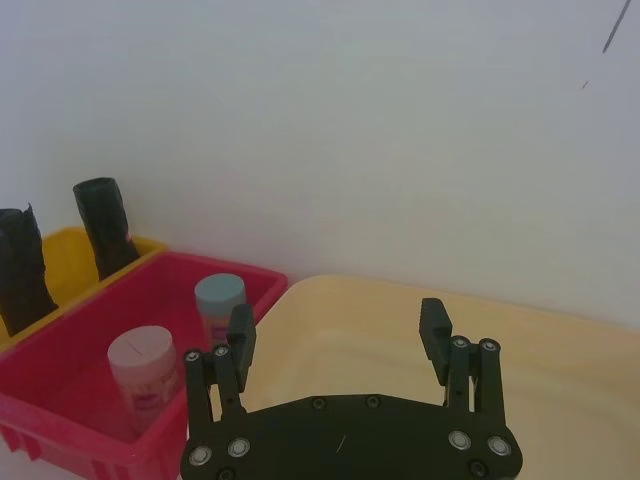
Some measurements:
- In this picture, how far from the camera is the surface at 13,355 in mm? Number only.
= 331
- Find the depth of the surface at 412,258. I need it in mm. Number only.
= 404
- How far does the surface at 119,150 sit from the surface at 77,375 in mm? Number only.
= 264
- Of the surface at 119,150 and the surface at 410,267, which sits deeper in the scene?
= surface at 119,150
- Roughly how much farther back than the surface at 613,58 is the surface at 121,76 in mm? Number only.
= 167
- How far would I have to move to get from the surface at 613,58 to the surface at 412,258 in a straight line in mm? Number only.
= 225
- What's the depth to the surface at 77,375 in mm? Number only.
= 393
